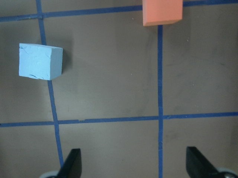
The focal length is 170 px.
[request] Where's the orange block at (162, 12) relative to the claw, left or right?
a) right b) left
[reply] a) right
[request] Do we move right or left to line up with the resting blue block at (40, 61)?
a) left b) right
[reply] a) left
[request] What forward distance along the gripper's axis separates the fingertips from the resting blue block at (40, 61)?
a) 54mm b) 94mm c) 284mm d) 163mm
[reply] d) 163mm
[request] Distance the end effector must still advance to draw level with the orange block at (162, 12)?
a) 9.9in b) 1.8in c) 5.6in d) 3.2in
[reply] c) 5.6in
